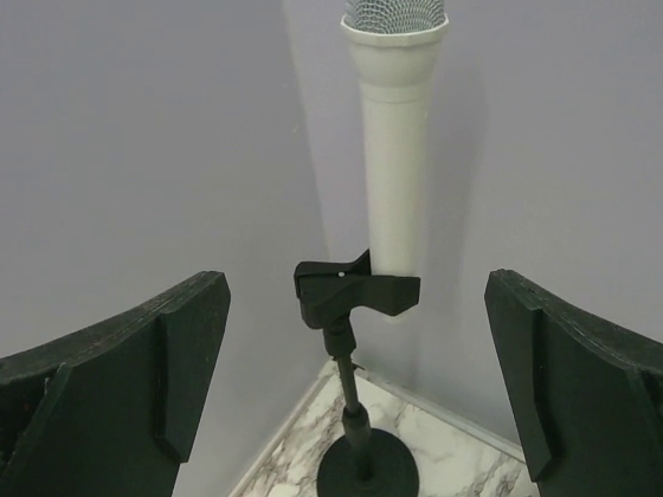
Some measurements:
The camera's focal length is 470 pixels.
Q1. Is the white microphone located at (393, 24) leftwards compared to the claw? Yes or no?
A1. No

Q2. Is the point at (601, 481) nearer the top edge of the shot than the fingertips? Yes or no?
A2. No

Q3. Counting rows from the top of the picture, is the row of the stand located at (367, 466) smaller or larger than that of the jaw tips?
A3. Larger

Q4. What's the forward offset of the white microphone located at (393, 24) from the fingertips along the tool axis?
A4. 11.1 centimeters

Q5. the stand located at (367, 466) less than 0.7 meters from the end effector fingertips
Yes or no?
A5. Yes

